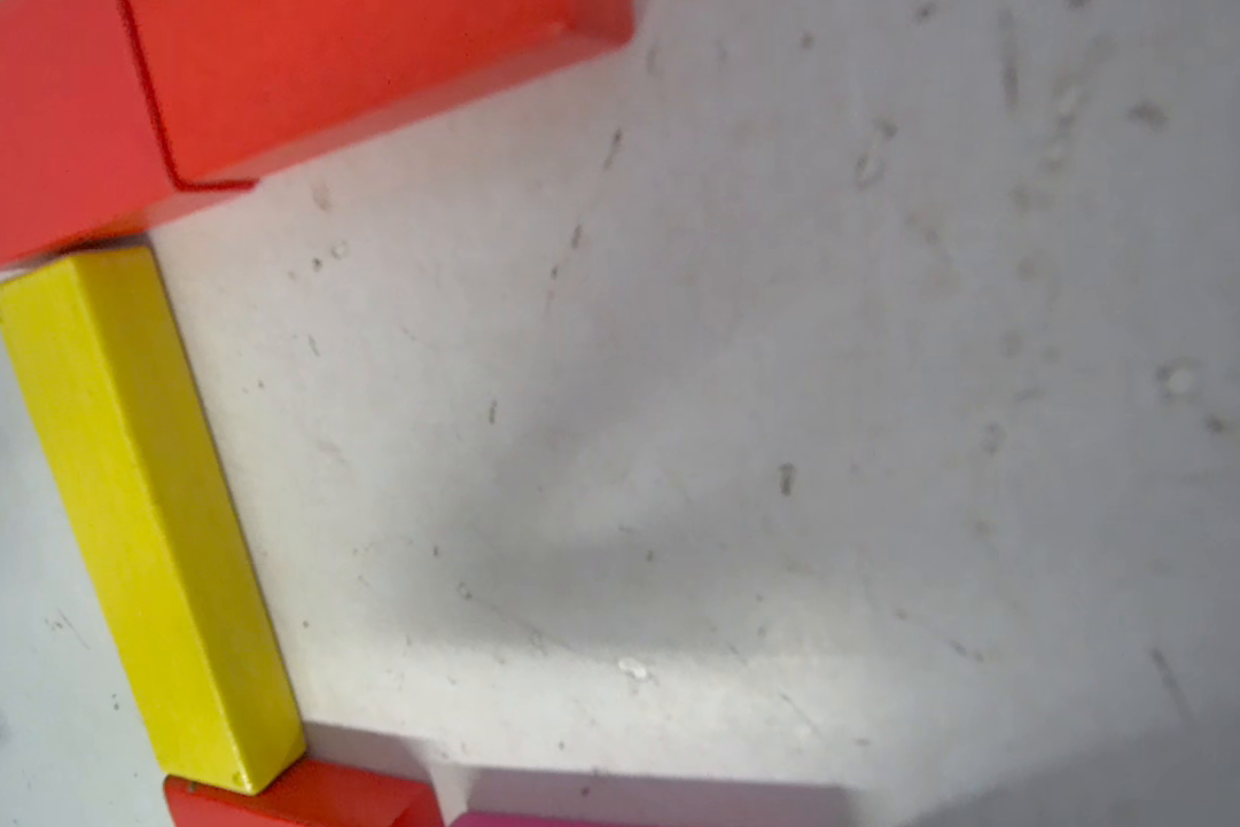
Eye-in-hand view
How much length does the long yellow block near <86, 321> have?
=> around 8.8 centimetres
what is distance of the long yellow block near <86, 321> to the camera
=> around 11.8 centimetres
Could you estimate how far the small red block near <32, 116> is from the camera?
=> around 10.8 centimetres
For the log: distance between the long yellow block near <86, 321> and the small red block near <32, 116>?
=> around 2.7 centimetres
